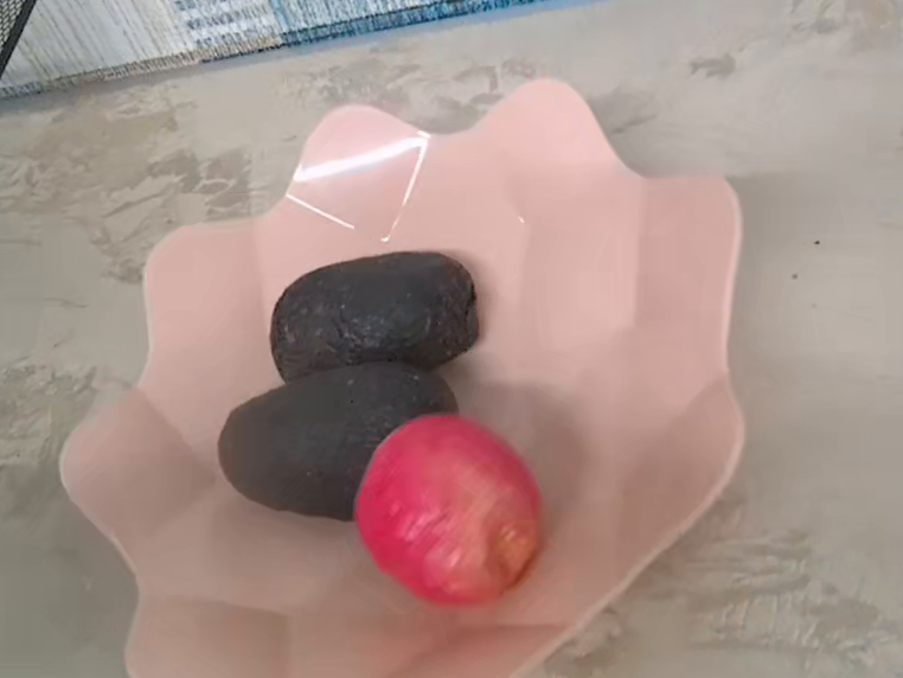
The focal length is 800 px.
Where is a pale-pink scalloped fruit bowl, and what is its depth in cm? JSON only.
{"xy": [626, 283], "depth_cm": 31.2}
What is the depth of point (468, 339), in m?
0.329
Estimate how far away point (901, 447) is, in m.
0.283
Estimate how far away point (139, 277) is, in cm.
44.1
